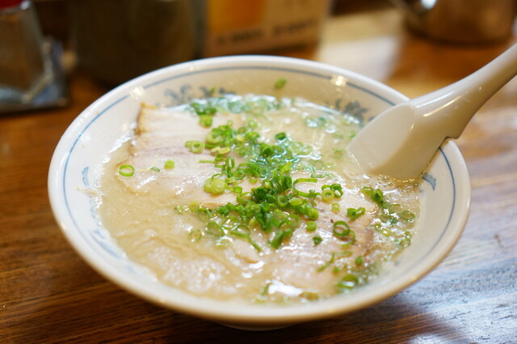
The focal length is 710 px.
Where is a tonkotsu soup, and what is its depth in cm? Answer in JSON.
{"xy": [254, 201], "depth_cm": 36.1}
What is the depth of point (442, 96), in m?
0.38
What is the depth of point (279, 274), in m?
0.33
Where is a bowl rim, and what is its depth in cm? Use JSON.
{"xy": [251, 311], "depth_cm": 28.9}
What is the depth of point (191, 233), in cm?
34.7
